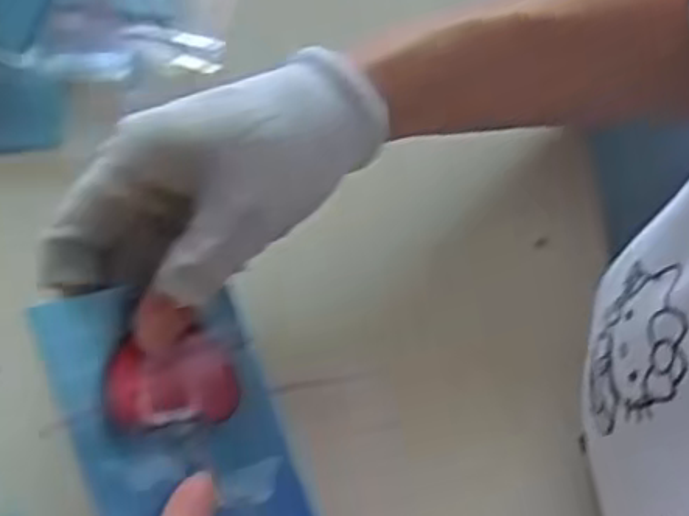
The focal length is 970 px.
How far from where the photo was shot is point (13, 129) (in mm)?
441

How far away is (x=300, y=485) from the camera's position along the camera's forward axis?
0.360m

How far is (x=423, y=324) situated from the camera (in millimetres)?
416

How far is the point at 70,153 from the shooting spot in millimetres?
447

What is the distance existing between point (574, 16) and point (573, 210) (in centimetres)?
9.1

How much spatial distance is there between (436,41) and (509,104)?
0.162 ft

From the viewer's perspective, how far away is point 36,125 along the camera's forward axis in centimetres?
44.4

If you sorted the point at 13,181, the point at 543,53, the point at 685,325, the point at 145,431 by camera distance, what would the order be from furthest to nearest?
the point at 13,181, the point at 543,53, the point at 145,431, the point at 685,325

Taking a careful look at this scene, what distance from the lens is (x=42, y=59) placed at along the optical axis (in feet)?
1.474

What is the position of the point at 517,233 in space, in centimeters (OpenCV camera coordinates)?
(7.8, -1.1, 44.1)

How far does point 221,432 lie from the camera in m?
0.344

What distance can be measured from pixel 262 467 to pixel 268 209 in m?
0.094

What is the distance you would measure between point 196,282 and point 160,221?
2.5cm

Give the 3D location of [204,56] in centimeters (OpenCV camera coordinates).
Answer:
(-6.8, -9.7, 48.0)

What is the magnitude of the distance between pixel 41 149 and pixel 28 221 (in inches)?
1.29

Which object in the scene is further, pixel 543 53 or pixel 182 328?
pixel 543 53

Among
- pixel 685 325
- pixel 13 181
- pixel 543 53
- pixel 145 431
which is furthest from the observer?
pixel 13 181

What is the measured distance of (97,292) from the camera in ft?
1.094

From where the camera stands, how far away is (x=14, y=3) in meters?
0.452

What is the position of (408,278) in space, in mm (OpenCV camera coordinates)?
(28, 9, 421)

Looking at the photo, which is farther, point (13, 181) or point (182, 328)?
point (13, 181)

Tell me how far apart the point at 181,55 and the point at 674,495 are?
0.310 meters
